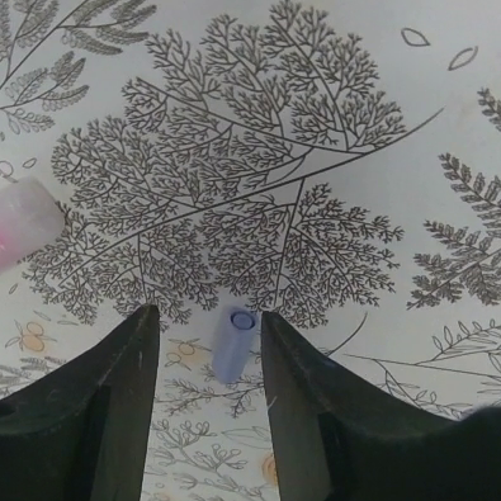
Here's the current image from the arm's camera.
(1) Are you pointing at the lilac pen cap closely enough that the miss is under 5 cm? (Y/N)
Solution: Y.
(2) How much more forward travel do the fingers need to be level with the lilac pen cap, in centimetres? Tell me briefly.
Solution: 1.5 cm more.
